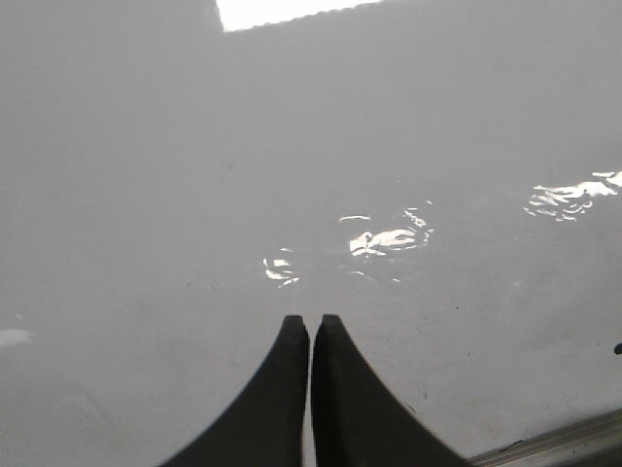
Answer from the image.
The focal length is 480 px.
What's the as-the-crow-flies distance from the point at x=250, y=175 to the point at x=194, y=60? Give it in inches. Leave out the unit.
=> 3.1
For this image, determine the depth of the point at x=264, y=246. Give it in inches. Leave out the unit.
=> 11.1
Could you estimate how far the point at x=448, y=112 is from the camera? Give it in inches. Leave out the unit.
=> 12.0
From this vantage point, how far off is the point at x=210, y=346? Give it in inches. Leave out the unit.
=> 10.7
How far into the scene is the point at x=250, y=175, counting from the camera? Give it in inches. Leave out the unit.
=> 11.3
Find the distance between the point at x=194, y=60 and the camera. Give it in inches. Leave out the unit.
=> 11.5
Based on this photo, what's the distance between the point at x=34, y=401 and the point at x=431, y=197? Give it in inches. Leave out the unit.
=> 9.9
